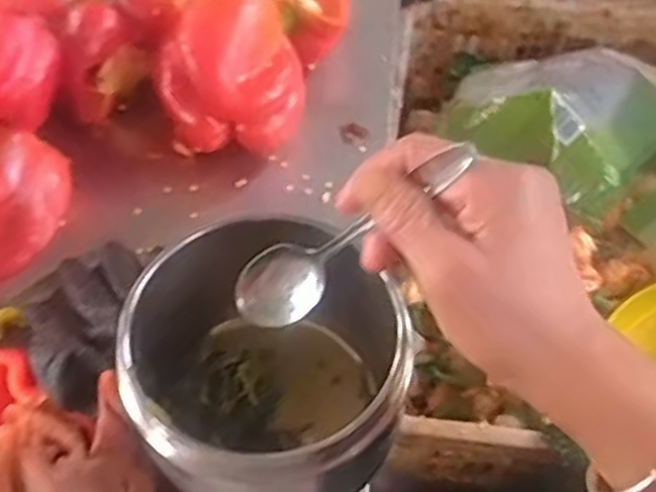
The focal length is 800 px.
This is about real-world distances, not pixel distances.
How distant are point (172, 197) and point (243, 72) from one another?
0.107m

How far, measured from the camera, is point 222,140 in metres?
0.613

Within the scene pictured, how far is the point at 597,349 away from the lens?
333 millimetres

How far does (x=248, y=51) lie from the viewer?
0.591 meters

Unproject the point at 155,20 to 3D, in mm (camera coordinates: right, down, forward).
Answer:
(-129, -162, 601)

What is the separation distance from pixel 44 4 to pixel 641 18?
2.077 ft

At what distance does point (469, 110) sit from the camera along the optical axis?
2.273 ft

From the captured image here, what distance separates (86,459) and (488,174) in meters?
0.262

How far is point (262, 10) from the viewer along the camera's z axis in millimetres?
596

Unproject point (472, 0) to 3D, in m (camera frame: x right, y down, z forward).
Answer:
(0.153, -0.261, 0.921)

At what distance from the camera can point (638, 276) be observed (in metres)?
0.751

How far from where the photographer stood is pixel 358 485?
45.1 cm

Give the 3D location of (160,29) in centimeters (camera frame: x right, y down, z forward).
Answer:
(-12.8, -16.0, 61.7)

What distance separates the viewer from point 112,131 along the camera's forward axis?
66.5cm

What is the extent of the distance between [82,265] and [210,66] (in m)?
0.168

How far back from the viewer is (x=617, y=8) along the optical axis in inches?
36.47
